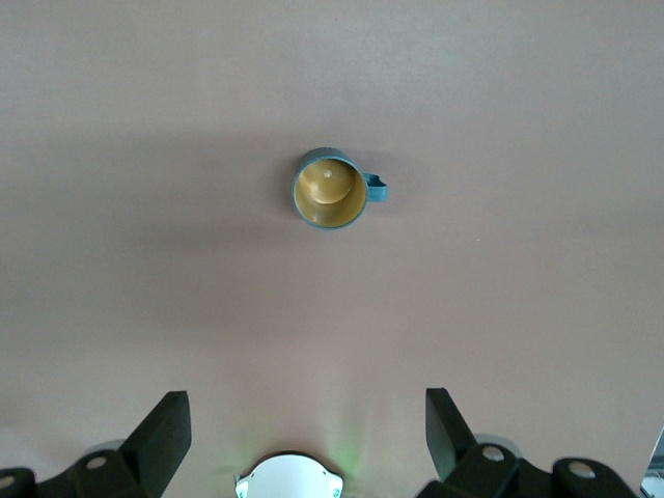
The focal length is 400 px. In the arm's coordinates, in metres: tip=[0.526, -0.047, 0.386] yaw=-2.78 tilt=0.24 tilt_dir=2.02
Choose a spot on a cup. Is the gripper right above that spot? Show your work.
Cup: at (333, 192)
Going straight down, the gripper lands at: (315, 192)
Gap right in the image: about 0.023 m
Gap up in the image: about 0.000 m
Image right, in the arm's axes = (cos(yaw), sin(yaw)) = (cos(-2.78), sin(-2.78)) = (-0.935, -0.354)
Image up, in the arm's axes = (-sin(yaw), cos(yaw)) = (0.354, -0.935)
Move = gap right * image right + gap up * image up = 0.023 * (-0.935, -0.354) + 0.000 * (0.354, -0.935) = (-0.022, -0.008) m
New position = tip + move = (0.526, -0.047) + (-0.022, -0.008) = (0.504, -0.055) m
Length of the move = sqrt((-0.022)^2 + (-0.008)^2) = 0.023 m
Lined up (within 0.02 m)? 0.023 >= 0.02, so no
